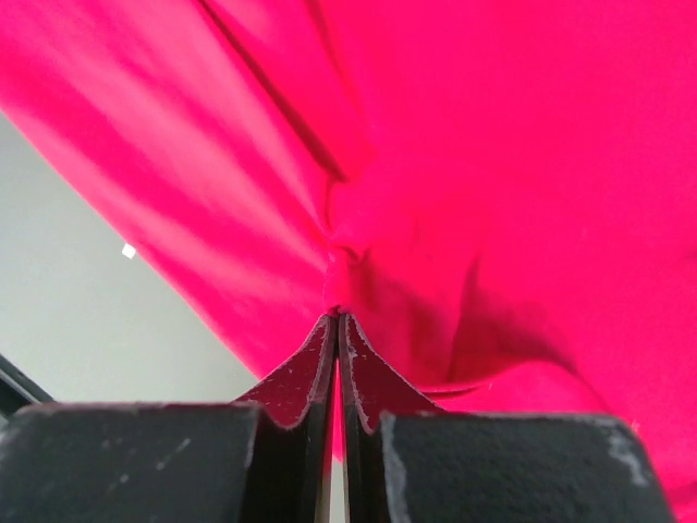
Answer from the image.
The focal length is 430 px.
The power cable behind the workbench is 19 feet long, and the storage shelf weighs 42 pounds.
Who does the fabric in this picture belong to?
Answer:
I can't tell who owns it from the photo.
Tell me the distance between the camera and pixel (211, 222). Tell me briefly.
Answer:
The depth is 7.1 inches.
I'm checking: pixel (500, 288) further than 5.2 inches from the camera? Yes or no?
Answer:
Yes
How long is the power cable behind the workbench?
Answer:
The power cable is 19 feet long.
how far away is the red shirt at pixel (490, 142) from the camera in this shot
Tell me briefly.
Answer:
Somewhere near 6.0 inches.
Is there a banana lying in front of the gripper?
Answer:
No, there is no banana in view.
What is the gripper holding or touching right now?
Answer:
Its fingertips are pinching or touching a piece of bright pinkish-red fabric.
